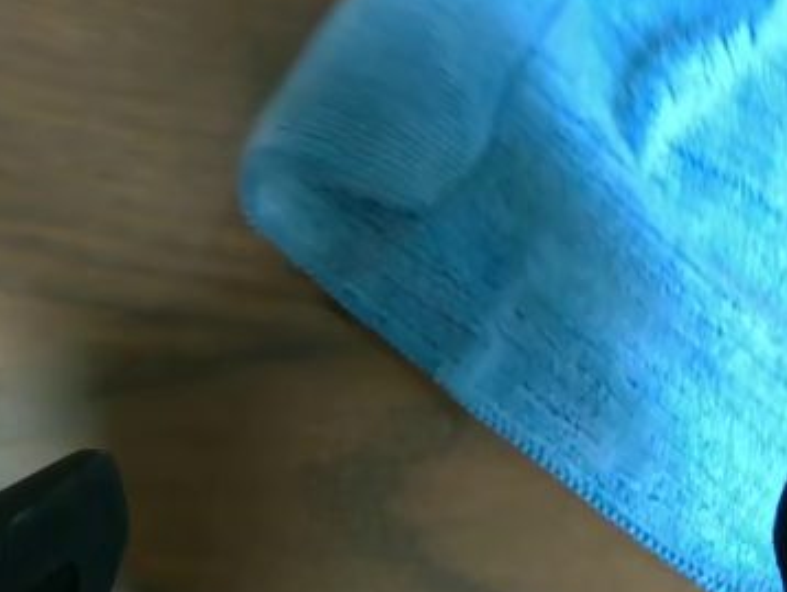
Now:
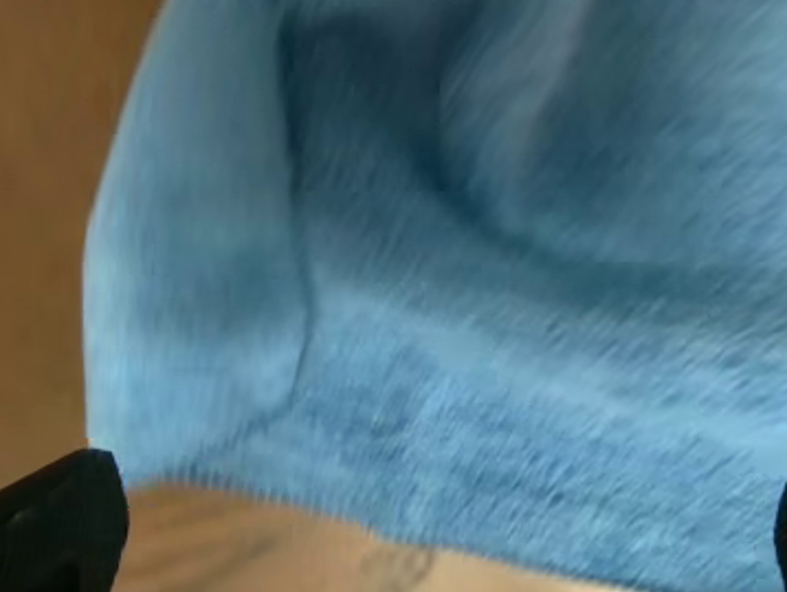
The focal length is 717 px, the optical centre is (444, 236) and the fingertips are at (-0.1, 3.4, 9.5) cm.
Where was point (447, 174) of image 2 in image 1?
[627, 112]
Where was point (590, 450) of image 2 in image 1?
[630, 383]
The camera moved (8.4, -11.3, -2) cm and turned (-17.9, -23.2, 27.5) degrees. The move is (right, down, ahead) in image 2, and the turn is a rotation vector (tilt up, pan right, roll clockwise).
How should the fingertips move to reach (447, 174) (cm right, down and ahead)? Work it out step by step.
Match in image 1: (627, 112)
Lens distortion: small
Corrected for the turn = (627, 112) rotated by (17.9, 23.2, -27.5) degrees = (859, -379)
Shift in y = -379 - 174 = -553 px
Pixels from centre = -379 - 236 = -615 px
Depth = (focal length * move down - pixels from centre * move ahead) / shift = (717 * (-11.3) - (-615) * (-2)) / (-553) = (-8102.1 - 1230) / (-553) = -9332.1 / (-553) = 16.9 cm
Right of the camera = (x - centre x) * depth / focal length = (447 - 444) * 16.9 / 717 = 0.1 cm
Down from the camera = (y - centre y) * depth / focal length = (174 - 236) * 16.9 / 717 = -1.5 cm
Offset = (right, down, depth) - fingertips = (0.1, -1.5, 16.9) - (-0.1, 3.4, 9.5) = (0.2, -4.9, 7.4) cm
Would the fingertips close on that exact spot? no
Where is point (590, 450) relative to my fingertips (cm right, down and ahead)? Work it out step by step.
Match in image 1: (630, 383)
Lens distortion: small
Corrected for the turn = (630, 383) rotated by (17.9, 23.2, -27.5) degrees = (995, -39)
Shift in y = -39 - 450 = -489 px
Pixels from centre = -39 - 236 = -275 px
Depth = (focal length * move down - pixels from centre * move ahead) / shift = (717 * (-11.3) - (-275) * (-2)) / (-489) = (-8102.1 - 550) / (-489) = -8652.1 / (-489) = 17.7 cm
Right of the camera = (x - centre x) * depth / focal length = (590 - 444) * 17.7 / 717 = 3.6 cm
Down from the camera = (y - centre y) * depth / focal length = (450 - 236) * 17.7 / 717 = 5.3 cm
Offset = (right, down, depth) - fingertips = (3.6, 5.3, 17.7) - (-0.1, 3.4, 9.5) = (3.7, 1.9, 8.2) cm
Would the fingertips close on that exact spot? no
